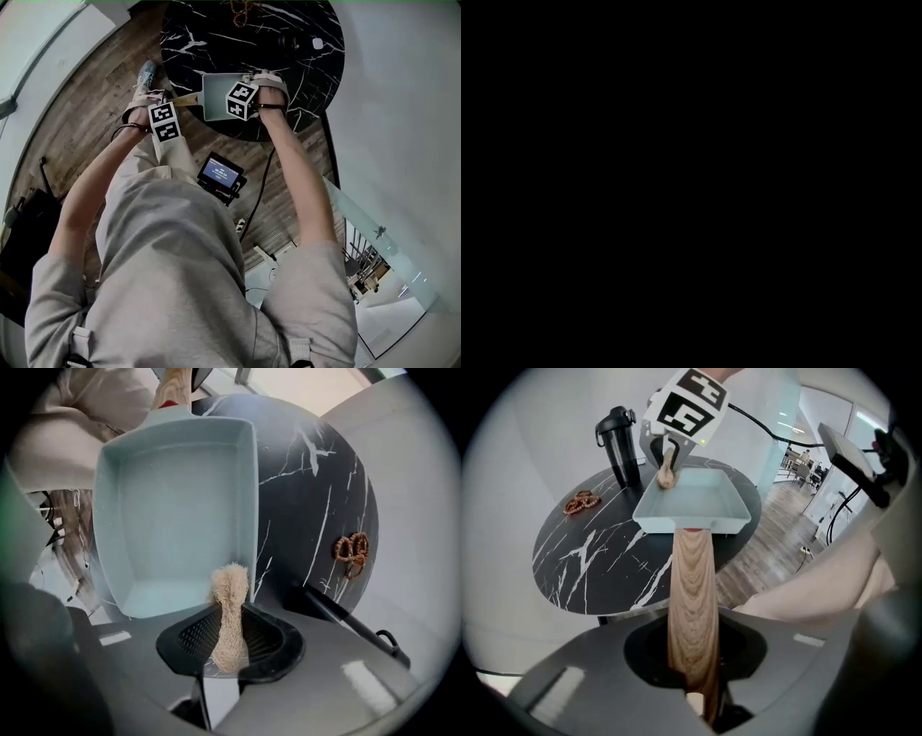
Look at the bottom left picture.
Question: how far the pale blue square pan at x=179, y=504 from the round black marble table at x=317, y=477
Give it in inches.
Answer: Approximately 7.8 inches.

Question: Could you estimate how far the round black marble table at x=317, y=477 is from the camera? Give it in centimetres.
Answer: About 12.1 centimetres.

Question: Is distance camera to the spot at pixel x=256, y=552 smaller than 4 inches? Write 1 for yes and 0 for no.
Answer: 0

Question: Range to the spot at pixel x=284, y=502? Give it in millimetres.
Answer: The camera is 125 millimetres from the spot at pixel x=284, y=502.

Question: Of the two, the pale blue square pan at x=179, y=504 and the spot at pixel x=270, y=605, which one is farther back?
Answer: The spot at pixel x=270, y=605 is the farther one.

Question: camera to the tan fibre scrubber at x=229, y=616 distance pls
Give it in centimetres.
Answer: It's 9.9 centimetres away.

